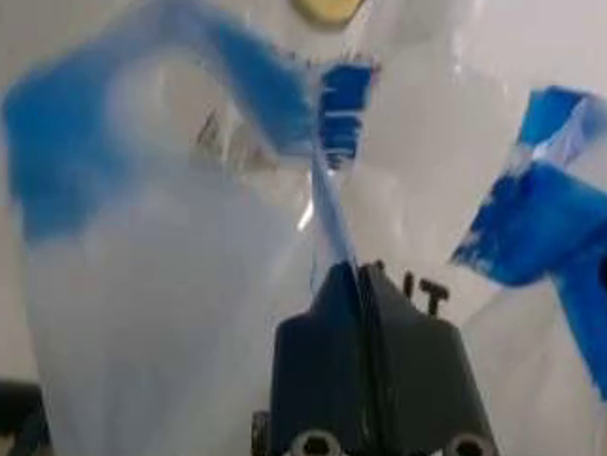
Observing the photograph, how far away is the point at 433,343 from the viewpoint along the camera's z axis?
117 millimetres

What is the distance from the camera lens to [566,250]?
0.234 metres

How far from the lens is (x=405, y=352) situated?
0.375 feet

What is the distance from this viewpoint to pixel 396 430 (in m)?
0.097

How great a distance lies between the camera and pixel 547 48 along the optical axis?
521mm

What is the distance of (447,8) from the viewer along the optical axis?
0.480 meters

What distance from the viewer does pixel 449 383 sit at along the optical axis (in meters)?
0.108

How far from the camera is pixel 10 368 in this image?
521 mm

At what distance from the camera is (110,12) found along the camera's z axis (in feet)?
1.378
